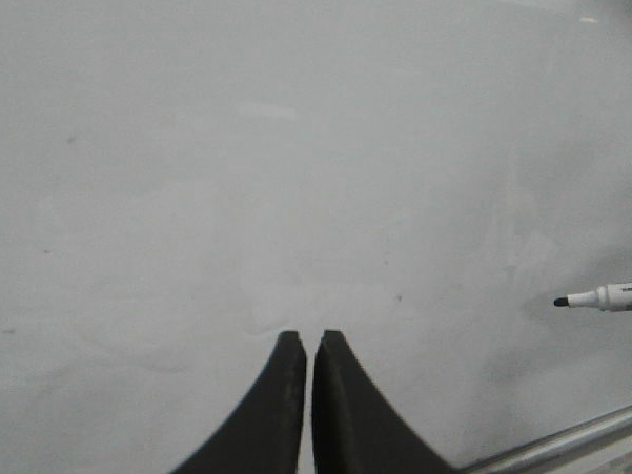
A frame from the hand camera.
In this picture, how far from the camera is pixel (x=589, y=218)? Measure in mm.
278mm.
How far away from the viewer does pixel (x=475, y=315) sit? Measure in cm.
25.5cm.
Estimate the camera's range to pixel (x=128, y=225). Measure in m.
0.162m.
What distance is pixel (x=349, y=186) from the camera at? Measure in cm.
19.9cm.
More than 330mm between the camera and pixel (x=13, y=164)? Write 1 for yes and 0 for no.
0
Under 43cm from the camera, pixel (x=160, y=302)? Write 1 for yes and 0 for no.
1
